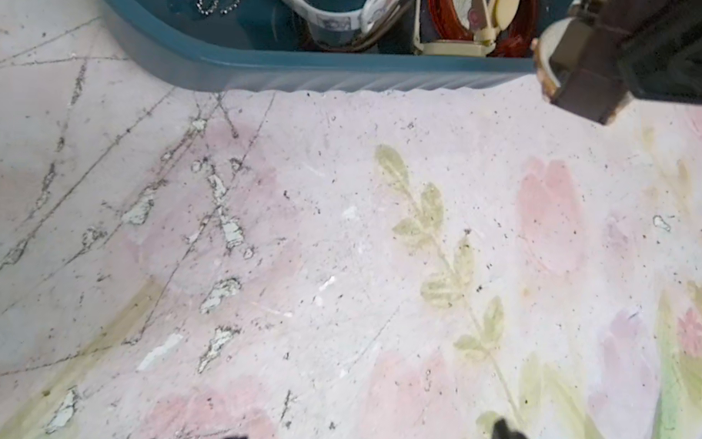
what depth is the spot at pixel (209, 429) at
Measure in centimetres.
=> ~21.3 cm
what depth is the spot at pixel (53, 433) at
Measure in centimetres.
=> ~19.2 cm
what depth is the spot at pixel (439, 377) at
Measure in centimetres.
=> ~26.1 cm
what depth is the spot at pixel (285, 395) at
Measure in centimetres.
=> ~22.8 cm
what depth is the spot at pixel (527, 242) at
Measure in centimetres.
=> ~29.4 cm
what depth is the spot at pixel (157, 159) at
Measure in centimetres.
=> ~21.4 cm
